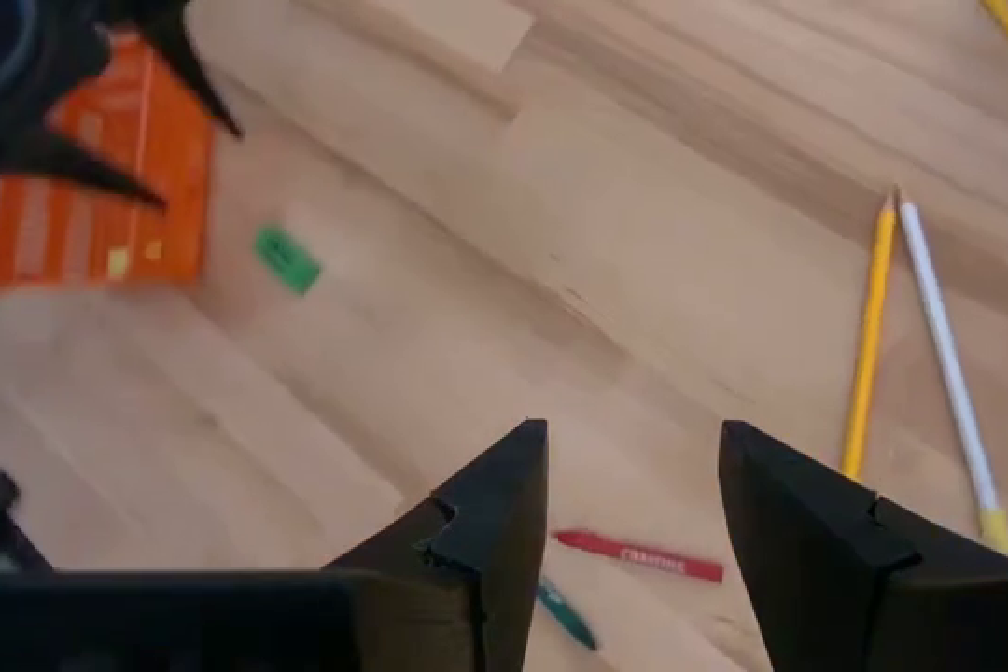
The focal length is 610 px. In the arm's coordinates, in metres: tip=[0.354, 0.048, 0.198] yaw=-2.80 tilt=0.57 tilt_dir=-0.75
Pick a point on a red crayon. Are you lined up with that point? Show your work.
Red crayon: pixel (641, 557)
Where the gripper would land: (721, 430)
Error right in the picture ≈ -0.041 m
Error up in the picture ≈ -0.064 m
Picture right, in the arm's axes = (cos(yaw), sin(yaw)) = (cos(-2.80), sin(-2.80)) = (-0.942, -0.335)
Picture up, in the arm's axes = (-sin(yaw), cos(yaw)) = (0.335, -0.942)
Move = error right × picture right + error up × picture up = -0.041 × (-0.942, -0.335) + (-0.064) × (0.335, -0.942) = (0.017, 0.074) m
Goal = tip + move = (0.354, 0.048) + (0.017, 0.074) = (0.371, 0.122) m
Distance to move = √(0.017² + 0.074²) = 0.076 m
Lined up (within 0.02 m)? 0.076 ≥ 0.02, so no
